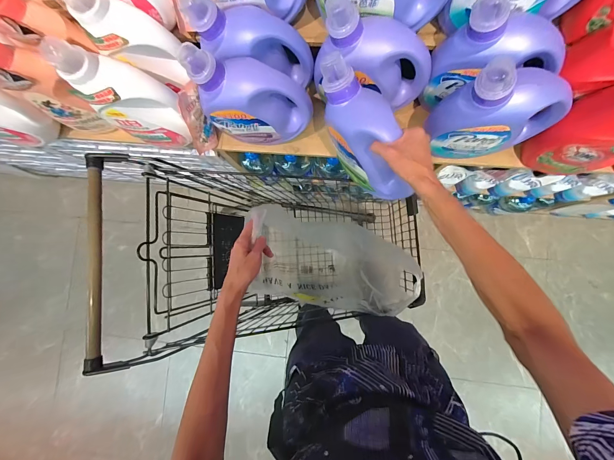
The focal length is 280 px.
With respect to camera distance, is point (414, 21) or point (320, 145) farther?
point (320, 145)

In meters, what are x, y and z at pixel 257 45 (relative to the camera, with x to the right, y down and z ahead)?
(-0.094, -0.346, 0.527)

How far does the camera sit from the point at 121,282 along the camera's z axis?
157.8cm

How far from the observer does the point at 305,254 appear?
39.59 inches

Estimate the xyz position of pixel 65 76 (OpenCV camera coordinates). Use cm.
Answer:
(-42.1, -26.8, 49.0)

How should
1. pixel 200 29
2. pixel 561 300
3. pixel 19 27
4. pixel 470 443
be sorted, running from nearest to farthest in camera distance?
pixel 470 443 < pixel 200 29 < pixel 19 27 < pixel 561 300

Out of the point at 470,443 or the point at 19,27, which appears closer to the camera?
the point at 470,443

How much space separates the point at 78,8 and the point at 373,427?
0.804 metres

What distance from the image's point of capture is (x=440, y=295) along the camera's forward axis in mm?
1354

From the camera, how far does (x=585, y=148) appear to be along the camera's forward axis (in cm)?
53.6

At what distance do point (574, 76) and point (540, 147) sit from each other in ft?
0.463

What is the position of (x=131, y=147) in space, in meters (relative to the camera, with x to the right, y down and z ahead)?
(-0.527, -0.247, 0.840)

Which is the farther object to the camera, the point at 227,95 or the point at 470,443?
the point at 227,95

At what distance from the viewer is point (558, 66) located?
1.650ft

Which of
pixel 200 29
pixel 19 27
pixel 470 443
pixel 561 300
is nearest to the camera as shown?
pixel 470 443

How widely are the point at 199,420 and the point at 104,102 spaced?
57.1cm

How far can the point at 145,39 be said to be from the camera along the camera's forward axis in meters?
0.535

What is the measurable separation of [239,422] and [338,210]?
1168mm

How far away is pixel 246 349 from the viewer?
1424 millimetres

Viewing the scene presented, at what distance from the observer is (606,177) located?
76.0cm

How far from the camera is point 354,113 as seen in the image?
0.477 metres

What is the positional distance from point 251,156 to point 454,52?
56.5cm

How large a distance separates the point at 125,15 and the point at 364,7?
1.447ft
